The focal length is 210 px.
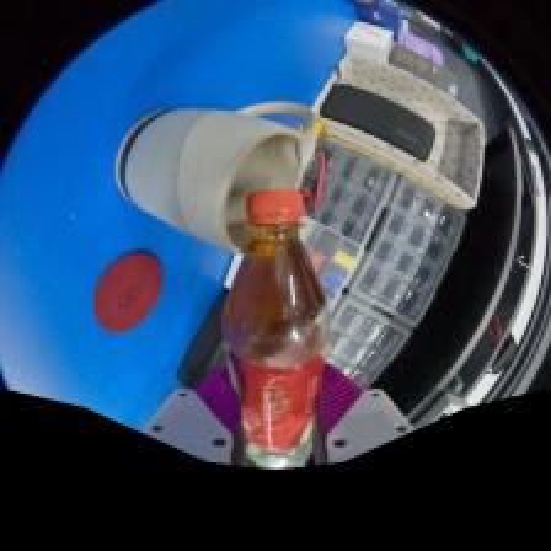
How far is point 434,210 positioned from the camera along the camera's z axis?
34.1 cm

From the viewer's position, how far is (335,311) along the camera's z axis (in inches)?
17.54

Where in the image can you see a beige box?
[466,166]

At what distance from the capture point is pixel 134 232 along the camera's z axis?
5.89 inches

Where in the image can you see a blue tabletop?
[87, 148]

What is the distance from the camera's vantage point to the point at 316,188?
1.253 ft

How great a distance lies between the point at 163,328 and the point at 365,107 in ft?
1.606

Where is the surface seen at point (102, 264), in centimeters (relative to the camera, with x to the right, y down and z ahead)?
(-13.9, -0.8, 12.8)

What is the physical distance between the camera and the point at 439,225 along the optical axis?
0.342 metres

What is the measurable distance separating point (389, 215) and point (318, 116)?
0.775ft

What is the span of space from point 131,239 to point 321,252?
0.311 meters

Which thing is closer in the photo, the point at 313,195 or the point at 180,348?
the point at 180,348

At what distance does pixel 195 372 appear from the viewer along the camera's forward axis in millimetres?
341

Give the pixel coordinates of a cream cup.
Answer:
(210, 168)

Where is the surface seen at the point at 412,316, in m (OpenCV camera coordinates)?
(0.290, 0.090, 0.388)

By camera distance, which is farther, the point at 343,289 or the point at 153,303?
the point at 343,289

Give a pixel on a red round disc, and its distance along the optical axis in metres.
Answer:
(129, 293), 0.171 metres

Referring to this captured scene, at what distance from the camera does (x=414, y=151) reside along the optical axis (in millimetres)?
260

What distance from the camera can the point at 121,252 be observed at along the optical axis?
0.474ft

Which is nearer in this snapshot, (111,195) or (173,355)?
(111,195)

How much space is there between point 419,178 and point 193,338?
52.0 cm

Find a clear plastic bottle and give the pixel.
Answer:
(274, 316)
